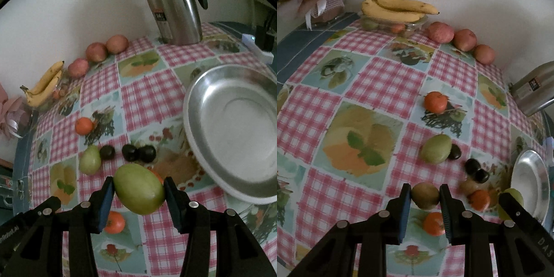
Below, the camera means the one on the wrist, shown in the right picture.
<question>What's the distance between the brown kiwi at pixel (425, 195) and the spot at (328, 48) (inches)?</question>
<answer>15 in</answer>
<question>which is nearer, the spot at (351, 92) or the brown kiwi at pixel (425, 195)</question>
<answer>Looks like the brown kiwi at pixel (425, 195).</answer>
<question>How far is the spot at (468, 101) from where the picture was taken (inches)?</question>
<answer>Roughly 11 in from the viewpoint.</answer>
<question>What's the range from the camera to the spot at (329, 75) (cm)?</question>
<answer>Estimated at 22 cm.</answer>
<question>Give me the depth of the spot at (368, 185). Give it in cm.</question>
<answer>Close to 18 cm.</answer>
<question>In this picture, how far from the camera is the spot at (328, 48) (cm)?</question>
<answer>Roughly 24 cm.</answer>
